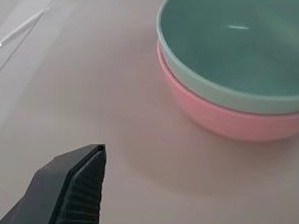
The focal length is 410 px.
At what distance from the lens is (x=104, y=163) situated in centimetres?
10.1

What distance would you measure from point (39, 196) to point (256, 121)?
176 millimetres

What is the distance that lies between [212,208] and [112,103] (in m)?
0.113

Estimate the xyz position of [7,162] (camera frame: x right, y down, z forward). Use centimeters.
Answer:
(-9.8, 3.6, 28.3)

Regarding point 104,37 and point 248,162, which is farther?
point 104,37

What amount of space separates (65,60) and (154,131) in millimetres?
111

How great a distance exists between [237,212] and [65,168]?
18.3 centimetres

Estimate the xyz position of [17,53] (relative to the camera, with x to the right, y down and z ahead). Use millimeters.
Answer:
(-114, -51, 357)

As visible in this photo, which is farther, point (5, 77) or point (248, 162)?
point (5, 77)

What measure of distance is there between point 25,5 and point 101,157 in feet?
1.129

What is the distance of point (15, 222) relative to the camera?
0.222 feet

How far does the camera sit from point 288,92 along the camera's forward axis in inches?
11.53

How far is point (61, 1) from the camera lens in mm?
404

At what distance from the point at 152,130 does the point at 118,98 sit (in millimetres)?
42

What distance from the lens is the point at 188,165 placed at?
26.8 centimetres

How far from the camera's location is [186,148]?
277 mm

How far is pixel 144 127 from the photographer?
292 mm

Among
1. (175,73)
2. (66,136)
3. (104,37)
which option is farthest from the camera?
(104,37)

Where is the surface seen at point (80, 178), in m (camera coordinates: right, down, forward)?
(-0.014, 0.013, 0.080)

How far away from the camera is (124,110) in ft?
1.001

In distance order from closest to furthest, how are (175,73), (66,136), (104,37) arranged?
1. (175,73)
2. (66,136)
3. (104,37)

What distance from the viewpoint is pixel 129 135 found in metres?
0.289

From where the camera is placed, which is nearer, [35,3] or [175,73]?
[175,73]
